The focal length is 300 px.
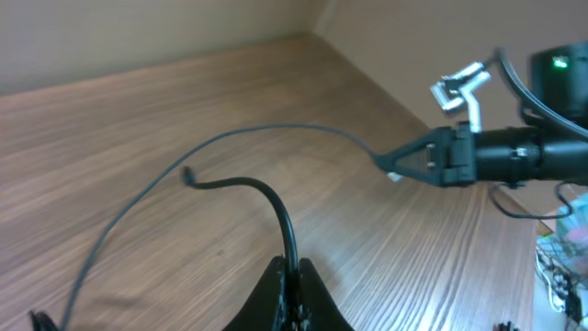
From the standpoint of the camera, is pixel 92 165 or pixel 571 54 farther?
pixel 92 165

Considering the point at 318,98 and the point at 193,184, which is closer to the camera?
the point at 193,184

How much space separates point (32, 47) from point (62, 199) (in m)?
0.22

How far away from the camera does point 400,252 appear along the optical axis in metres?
0.50

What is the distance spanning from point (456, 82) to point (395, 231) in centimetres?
28.4

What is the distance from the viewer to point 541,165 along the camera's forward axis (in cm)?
28.2

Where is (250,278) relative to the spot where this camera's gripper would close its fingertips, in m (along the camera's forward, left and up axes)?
(0.277, 0.054, -0.106)

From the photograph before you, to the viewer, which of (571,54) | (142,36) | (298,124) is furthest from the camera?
(298,124)

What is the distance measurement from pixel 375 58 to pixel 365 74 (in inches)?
1.94

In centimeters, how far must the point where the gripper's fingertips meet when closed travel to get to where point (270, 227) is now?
34.0

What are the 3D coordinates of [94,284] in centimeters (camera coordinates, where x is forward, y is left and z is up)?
(30.5, 20.7, -12.2)

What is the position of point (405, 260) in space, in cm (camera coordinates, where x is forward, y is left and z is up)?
(49.0, -18.4, -15.6)

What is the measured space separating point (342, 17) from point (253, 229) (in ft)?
2.29

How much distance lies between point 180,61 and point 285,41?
1.039 feet

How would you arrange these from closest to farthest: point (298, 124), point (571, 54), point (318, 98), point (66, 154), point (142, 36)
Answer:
1. point (571, 54)
2. point (66, 154)
3. point (142, 36)
4. point (298, 124)
5. point (318, 98)

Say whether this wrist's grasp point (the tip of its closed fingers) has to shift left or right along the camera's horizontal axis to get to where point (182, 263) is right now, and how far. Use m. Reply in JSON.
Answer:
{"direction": "left", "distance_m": 0.132}

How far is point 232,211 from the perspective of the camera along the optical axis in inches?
16.59

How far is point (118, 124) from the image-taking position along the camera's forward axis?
1.416ft

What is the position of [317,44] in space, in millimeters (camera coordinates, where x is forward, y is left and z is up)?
(851, -66, 348)

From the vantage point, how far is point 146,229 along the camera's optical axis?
1.179 ft

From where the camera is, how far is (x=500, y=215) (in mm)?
688

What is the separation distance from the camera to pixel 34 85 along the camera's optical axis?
422mm

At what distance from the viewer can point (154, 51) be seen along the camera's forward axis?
53.6 centimetres

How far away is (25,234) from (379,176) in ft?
1.77

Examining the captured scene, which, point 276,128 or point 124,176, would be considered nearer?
point 124,176

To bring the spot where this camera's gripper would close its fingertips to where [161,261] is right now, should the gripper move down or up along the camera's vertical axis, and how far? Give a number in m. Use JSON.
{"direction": "down", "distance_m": 0.077}

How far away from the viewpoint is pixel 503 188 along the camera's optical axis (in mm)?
764
